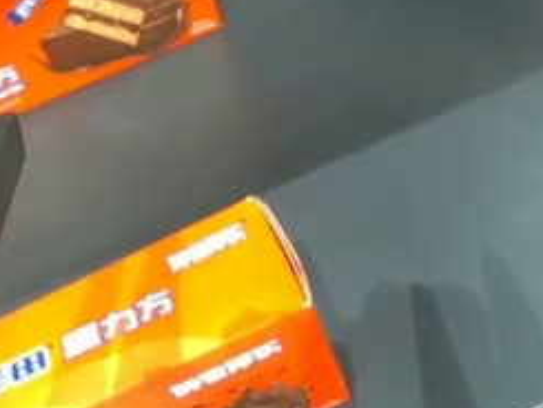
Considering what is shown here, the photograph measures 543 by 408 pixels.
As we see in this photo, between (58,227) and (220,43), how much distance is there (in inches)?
5.38

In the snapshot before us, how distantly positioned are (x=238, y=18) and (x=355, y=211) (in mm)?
150

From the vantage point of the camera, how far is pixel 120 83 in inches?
16.18

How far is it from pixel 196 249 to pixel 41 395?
2.29 inches

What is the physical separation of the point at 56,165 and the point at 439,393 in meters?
0.226

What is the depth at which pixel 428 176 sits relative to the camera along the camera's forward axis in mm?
336

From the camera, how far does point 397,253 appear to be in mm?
318

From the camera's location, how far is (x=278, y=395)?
246 millimetres

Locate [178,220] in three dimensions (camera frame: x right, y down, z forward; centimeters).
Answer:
(-4.4, 0.8, 35.0)

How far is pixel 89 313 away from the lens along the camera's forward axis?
20.6 centimetres

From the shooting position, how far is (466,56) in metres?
0.369

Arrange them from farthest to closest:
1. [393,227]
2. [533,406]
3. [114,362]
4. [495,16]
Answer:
[495,16], [393,227], [533,406], [114,362]

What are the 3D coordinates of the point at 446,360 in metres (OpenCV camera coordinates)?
(0.068, 0.061, 0.289)

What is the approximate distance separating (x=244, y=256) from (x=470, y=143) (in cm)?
17.1

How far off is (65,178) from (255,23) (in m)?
0.137

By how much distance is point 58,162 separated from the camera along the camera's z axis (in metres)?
0.386

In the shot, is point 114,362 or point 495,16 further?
point 495,16

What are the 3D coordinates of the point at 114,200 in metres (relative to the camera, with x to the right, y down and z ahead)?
(-0.078, -0.002, 0.364)

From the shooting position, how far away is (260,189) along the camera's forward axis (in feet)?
1.151

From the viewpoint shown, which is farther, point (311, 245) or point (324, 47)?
point (324, 47)

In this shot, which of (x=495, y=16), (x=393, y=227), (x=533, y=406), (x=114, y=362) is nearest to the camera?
(x=114, y=362)

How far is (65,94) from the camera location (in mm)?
415

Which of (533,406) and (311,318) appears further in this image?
(533,406)
